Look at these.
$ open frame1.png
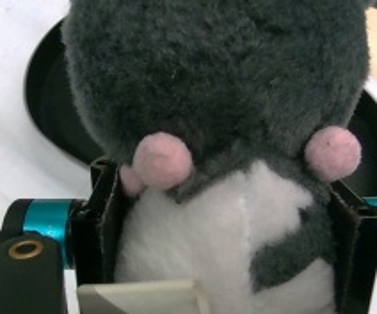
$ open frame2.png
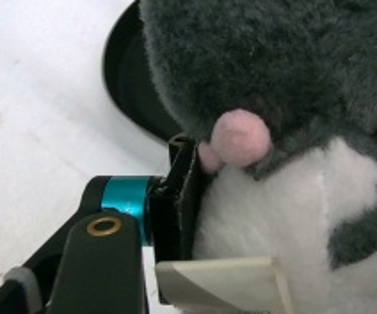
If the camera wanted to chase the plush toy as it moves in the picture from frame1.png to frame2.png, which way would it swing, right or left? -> right
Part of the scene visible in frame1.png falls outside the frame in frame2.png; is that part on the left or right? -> right
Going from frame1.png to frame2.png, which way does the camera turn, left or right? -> left
